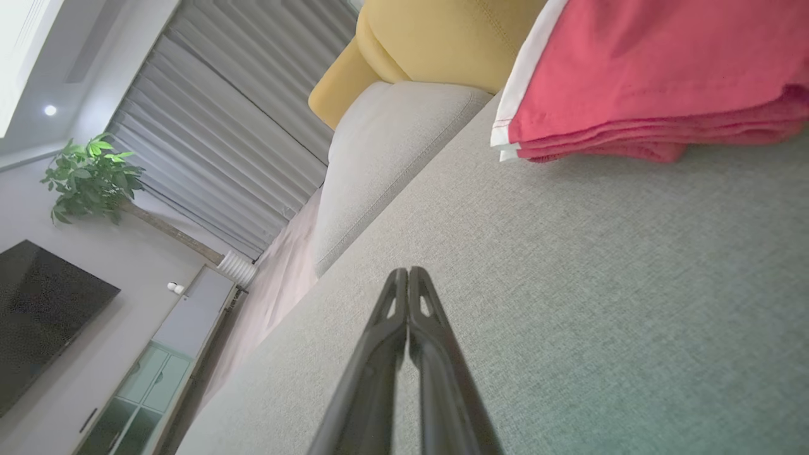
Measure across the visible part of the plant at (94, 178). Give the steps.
Real size ≈ 81.2 cm
Edges: (64, 222), (114, 150)
Apparent size = √((114 - 64)² + (222 - 150)²) = 88 px
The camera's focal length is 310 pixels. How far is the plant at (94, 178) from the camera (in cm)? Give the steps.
Depth = focal length × real size / apparent size = 310 × 81.2 / 88 = 286.0 cm
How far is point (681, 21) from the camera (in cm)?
14.2
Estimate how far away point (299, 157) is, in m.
3.714
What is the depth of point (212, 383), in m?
2.158
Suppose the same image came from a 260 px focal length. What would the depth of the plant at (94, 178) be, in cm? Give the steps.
Depth = focal length × real size / apparent size = 260 × 81.2 / 88 = 239.9 cm
